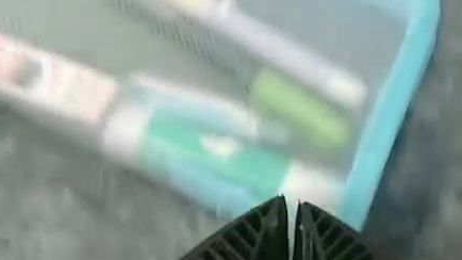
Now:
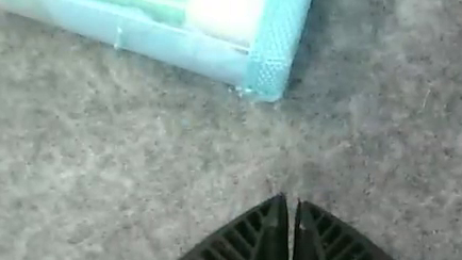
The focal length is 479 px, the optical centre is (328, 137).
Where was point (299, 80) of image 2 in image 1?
out of view
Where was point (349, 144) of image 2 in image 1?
out of view
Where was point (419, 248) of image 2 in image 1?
out of view
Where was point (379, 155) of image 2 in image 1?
out of view
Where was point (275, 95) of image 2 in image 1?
out of view
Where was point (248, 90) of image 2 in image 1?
out of view
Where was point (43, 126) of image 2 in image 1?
out of view
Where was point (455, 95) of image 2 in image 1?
out of view
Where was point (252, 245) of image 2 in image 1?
on the gripper
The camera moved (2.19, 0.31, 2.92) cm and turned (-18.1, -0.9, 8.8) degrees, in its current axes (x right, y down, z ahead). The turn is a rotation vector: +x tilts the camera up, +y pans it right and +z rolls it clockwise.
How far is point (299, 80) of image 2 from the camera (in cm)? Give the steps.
Same point in image 1: out of view, so can't triangulate
Depth ~ 14.2 cm
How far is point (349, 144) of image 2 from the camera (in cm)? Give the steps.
Same point in image 1: out of view, so can't triangulate
Depth ~ 14.1 cm
